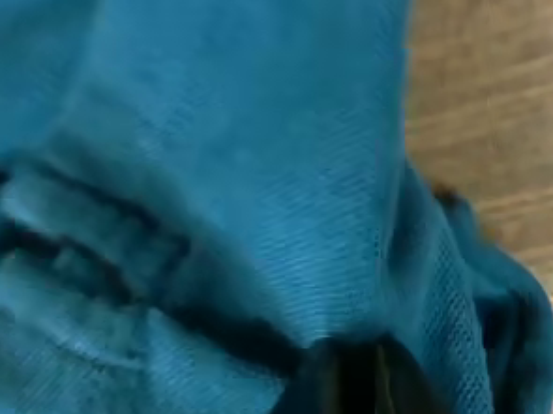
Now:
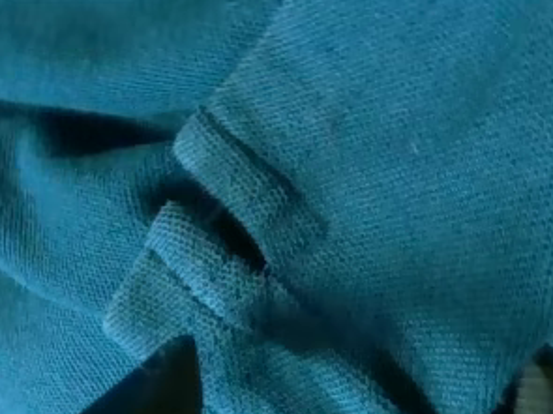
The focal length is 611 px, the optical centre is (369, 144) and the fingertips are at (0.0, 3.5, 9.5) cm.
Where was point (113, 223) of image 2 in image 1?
out of view
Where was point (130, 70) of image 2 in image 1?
out of view
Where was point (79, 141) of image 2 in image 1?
out of view
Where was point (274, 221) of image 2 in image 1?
[132, 250]
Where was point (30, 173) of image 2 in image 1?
out of view
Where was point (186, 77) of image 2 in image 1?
[15, 116]
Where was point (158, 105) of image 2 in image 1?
out of view
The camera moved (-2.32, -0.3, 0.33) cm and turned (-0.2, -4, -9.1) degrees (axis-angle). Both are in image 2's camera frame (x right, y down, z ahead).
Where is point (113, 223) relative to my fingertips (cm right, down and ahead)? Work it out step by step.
Same point in image 1: out of view, so can't triangulate
Depth ≈ 12.7 cm
Right of the camera = (x − centre x) × depth / focal length = (113 − 369) × 12.7 / 611 = -5.3 cm
Down from the camera = (y − centre y) × depth / focal length = (223 − 144) × 12.7 / 611 = 1.6 cm
Offset = (right, down, depth) − fingertips = (-5.3, 1.6, 12.7) − (0.0, 3.5, 9.5) = (-5.3, -1.9, 3.2) cm
Is that point where the fingertips would close? no
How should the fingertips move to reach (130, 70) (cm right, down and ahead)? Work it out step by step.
Same point in image 1: out of view, so can't triangulate
Depth ≈ 13.0 cm
Right of the camera = (x − centre x) × depth / focal length = (130 − 369) × 13.0 / 611 = -5.1 cm
Down from the camera = (y − centre y) × depth / focal length = (70 − 144) × 13.0 / 611 = -1.6 cm
Offset = (right, down, depth) − fingertips = (-5.1, -1.6, 13.0) − (0.0, 3.5, 9.5) = (-5.1, -5.1, 3.5) cm
Is that point where the fingertips would close? no
